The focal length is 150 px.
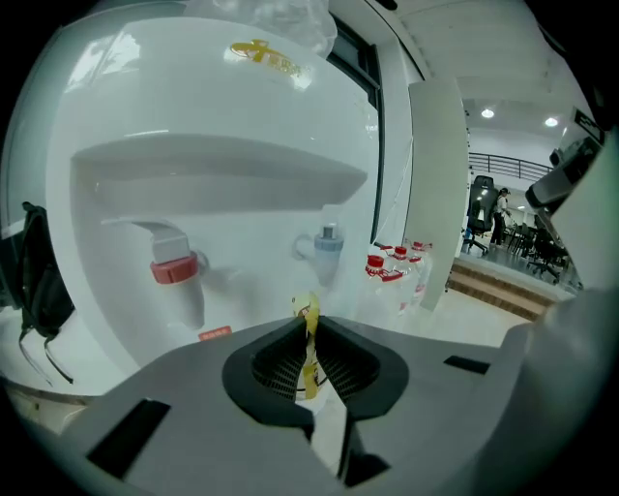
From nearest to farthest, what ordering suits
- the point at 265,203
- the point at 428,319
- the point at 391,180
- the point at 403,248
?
the point at 265,203 → the point at 403,248 → the point at 428,319 → the point at 391,180

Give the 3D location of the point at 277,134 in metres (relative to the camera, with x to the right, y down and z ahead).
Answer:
(-0.024, -0.081, 0.087)

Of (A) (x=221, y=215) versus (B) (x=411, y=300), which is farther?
(B) (x=411, y=300)

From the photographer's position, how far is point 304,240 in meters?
0.148

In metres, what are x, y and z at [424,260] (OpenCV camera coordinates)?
(0.763, 0.085, 0.829)

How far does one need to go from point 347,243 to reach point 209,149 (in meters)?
0.180

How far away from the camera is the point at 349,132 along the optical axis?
0.419 ft

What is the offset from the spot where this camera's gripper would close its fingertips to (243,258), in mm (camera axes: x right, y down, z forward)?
(-66, -44, 9)

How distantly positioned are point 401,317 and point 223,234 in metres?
1.075

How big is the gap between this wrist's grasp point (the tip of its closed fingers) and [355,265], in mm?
128

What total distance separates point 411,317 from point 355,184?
1.170 metres

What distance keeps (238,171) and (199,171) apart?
0.025 meters

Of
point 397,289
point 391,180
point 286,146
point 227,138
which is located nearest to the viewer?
point 227,138

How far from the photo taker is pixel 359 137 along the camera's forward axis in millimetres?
140

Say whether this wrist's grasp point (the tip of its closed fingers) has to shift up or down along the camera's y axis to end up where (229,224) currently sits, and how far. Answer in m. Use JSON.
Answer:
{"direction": "up", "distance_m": 0.071}

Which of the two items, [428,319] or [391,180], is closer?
[428,319]

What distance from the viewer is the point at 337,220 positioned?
172 mm

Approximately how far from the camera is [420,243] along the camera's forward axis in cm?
91.4

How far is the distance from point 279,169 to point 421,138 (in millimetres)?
1411

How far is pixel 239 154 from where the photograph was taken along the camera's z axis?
0.078 meters

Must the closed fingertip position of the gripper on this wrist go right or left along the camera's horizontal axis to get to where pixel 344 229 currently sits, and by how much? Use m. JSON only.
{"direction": "right", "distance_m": 0.037}

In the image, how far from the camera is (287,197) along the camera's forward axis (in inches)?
4.90

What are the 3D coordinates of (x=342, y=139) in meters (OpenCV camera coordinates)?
(0.033, -0.109, 0.125)

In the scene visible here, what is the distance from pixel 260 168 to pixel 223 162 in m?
0.026

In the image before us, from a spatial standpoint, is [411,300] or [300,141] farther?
[411,300]

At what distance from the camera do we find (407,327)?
0.808 metres

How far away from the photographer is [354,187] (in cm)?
16.5
